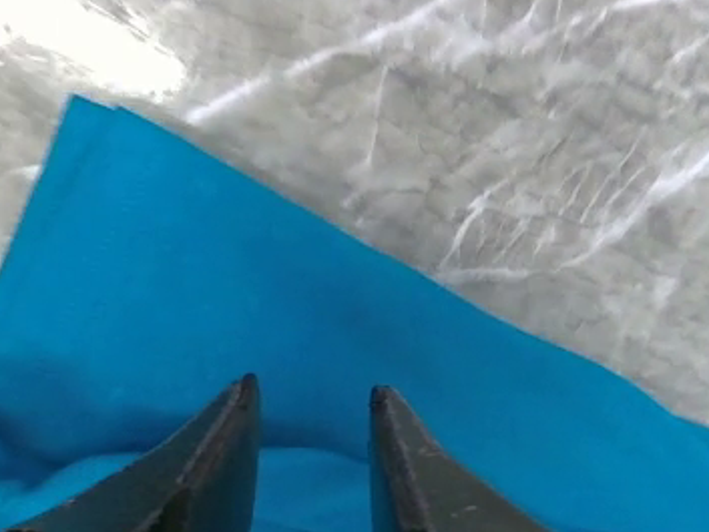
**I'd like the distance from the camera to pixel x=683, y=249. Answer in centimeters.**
25.2

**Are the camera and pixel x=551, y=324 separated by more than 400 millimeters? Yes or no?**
no

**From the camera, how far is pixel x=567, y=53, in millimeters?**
232

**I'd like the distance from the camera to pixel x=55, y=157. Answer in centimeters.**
20.2

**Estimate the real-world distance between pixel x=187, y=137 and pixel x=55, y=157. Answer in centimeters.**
3.4

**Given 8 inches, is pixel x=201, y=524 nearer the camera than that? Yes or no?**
yes

